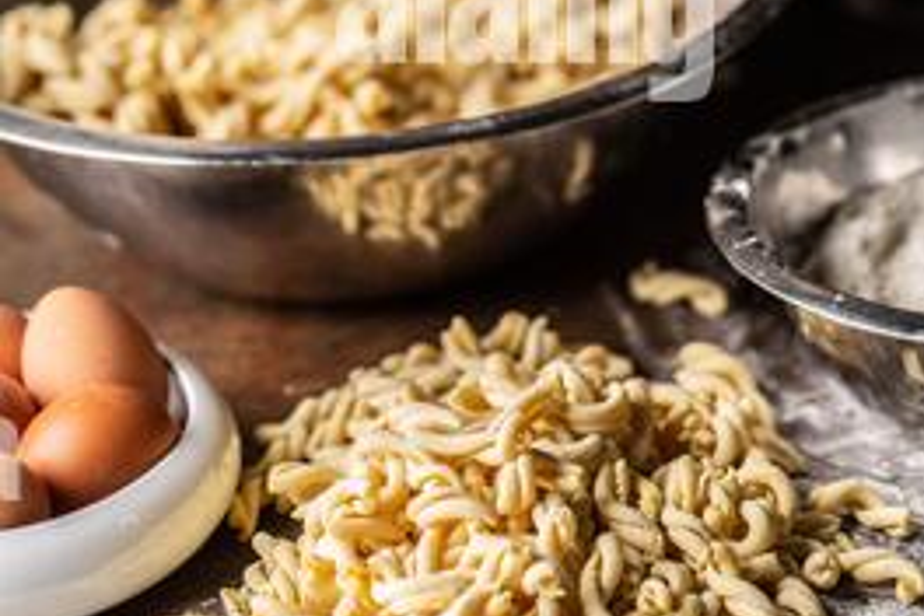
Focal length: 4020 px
Prompt: If I'm looking through this camera, how far away is the spot at pixel (414, 320)? Tell me briefly.
Response: That's 1.64 m.

Prompt: Between the brown egg at (96, 442) and the spot at pixel (600, 278), what's closest to the camera? Tell me briefly.
Response: That would be the brown egg at (96, 442).

Prompt: Let me know the depth of the spot at pixel (596, 474). Tell me briefly.
Response: 1.46 m from the camera.

Prompt: Report the point-to-point distance between the brown egg at (96, 442) and the spot at pixel (600, 278). Tell me briefly.
Response: ~0.30 m

